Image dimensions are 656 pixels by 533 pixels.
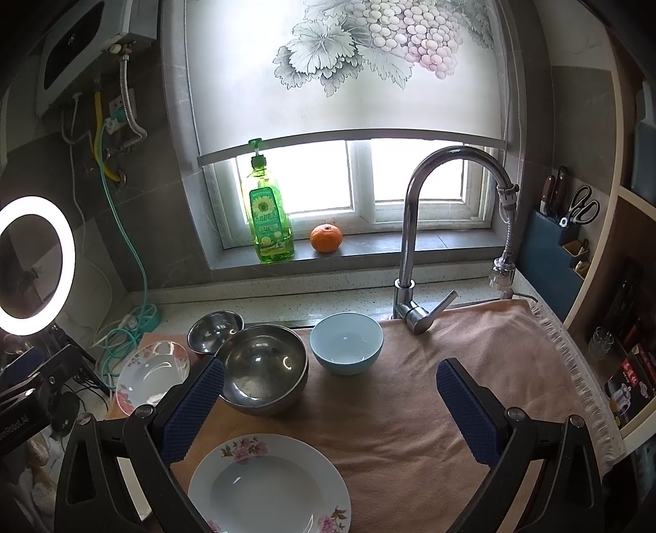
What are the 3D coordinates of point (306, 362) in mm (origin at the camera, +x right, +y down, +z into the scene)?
(-31, 102, 322)

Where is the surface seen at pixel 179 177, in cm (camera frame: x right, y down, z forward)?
(-33.1, -23.7, 45.0)

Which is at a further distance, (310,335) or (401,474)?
(310,335)

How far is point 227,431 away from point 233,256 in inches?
18.06

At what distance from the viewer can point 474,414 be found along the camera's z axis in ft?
0.242

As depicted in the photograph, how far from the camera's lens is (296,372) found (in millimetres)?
337

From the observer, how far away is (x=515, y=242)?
54.9cm

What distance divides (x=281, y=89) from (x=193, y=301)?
0.579 m

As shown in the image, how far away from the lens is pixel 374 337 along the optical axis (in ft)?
1.250

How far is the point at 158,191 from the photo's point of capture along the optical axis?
0.461 meters

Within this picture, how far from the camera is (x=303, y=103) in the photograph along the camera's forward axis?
43.6 centimetres

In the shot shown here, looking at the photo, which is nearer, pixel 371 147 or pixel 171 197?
pixel 171 197

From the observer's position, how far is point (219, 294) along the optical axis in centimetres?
62.1

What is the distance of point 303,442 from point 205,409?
0.231 metres

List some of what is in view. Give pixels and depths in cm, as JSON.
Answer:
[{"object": "orange", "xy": [326, 238], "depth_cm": 57.0}, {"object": "blue bowl", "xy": [347, 342], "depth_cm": 39.9}, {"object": "tall chrome faucet", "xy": [408, 235], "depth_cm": 38.1}, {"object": "green soap bottle", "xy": [269, 222], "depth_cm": 52.2}, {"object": "large steel bowl", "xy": [263, 369], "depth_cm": 36.2}]

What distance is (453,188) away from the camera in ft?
2.171

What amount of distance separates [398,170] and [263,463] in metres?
0.699

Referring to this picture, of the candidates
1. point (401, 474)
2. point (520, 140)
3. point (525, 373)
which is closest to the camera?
point (401, 474)
